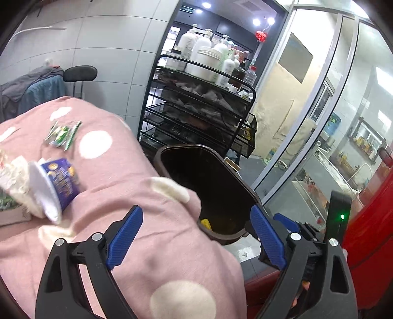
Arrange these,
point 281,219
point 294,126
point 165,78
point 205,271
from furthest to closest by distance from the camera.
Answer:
point 294,126, point 165,78, point 281,219, point 205,271

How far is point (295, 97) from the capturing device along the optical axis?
144.7 cm

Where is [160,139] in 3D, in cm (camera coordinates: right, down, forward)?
(-19.0, -13.6, 77.9)

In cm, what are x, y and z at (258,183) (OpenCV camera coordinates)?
(55.3, 17.1, 127.9)

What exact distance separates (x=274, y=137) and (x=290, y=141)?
0.914m

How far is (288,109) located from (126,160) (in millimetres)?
1974

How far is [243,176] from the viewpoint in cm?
157.3

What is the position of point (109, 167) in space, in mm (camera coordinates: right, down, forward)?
(-135, 4, 204)

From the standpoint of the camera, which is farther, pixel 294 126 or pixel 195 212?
pixel 294 126

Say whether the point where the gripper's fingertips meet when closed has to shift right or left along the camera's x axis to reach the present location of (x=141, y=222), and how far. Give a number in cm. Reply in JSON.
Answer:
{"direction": "left", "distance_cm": 4.4}

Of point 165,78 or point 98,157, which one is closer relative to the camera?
point 98,157

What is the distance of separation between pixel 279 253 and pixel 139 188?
0.534 feet

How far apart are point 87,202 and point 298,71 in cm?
202.7

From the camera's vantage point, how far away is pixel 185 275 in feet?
0.407

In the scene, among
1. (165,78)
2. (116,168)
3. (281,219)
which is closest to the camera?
(116,168)

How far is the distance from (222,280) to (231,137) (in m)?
0.577

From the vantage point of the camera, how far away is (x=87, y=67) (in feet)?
2.337

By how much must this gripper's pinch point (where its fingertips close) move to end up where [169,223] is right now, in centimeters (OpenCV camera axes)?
(-3.2, 3.5, 3.7)

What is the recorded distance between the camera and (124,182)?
0.181m

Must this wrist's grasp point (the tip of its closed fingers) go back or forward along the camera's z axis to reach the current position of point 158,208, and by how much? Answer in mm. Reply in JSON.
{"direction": "forward", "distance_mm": 44}

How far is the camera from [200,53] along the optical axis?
518mm

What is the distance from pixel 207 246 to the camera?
6.84 inches

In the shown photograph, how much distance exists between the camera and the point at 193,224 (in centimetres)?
19.1

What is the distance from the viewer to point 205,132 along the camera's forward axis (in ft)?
2.312

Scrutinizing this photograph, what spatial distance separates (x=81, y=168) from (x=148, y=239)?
163mm

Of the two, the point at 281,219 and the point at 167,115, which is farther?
the point at 167,115

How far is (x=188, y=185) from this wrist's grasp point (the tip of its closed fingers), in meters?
0.422
